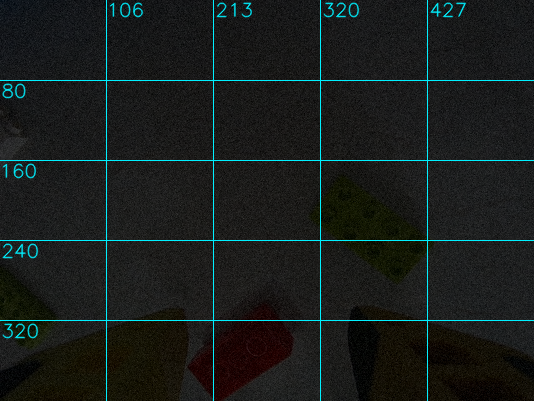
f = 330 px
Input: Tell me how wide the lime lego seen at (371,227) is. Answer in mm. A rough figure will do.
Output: 31 millimeters
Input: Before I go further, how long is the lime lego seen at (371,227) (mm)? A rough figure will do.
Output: 64 millimeters
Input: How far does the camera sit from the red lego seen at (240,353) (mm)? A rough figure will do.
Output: 208 millimeters
